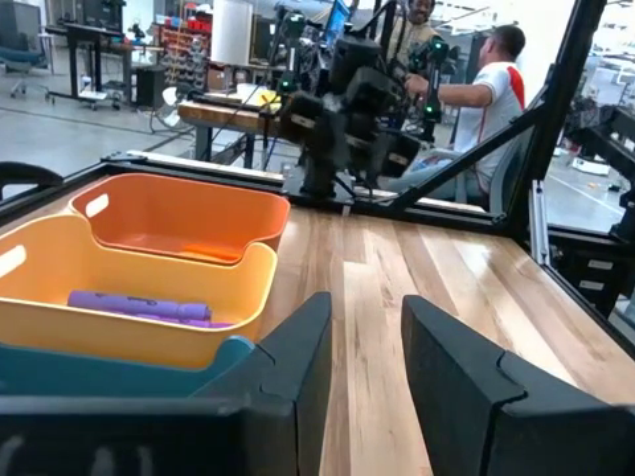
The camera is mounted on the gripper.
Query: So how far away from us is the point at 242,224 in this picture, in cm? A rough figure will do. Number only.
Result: 55
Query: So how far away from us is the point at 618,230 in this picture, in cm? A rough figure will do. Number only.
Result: 73
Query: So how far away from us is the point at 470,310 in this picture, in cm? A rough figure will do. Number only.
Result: 50
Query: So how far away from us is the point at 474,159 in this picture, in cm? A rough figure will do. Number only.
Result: 72
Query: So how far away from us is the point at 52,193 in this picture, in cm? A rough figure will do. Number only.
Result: 61
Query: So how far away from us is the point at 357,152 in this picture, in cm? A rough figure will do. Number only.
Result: 55
